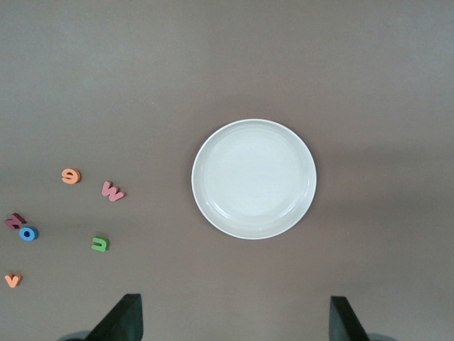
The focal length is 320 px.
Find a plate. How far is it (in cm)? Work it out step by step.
Position in the image: (253, 169)
Edge pixels: (191, 179), (315, 179)
Size in pixels = 315 - 191 = 124 px
Physical size ≈ 19.8 cm
Depth = focal length * physical size / size in pixels = 320 * 19.8 / 124 = 51.1 cm
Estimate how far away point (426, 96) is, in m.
0.499
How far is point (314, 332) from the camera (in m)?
0.626
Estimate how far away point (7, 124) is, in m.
0.493
